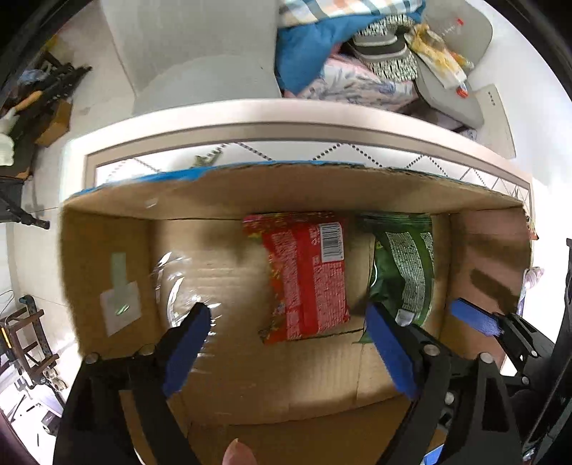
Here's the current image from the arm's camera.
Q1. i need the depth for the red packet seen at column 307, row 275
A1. 15.7 cm

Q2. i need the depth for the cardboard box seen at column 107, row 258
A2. 10.7 cm

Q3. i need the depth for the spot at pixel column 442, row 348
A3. 7.8 cm

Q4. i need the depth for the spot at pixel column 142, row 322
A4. 14.5 cm

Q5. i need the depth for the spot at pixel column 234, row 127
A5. 16.9 cm

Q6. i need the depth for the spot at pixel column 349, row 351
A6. 19.8 cm

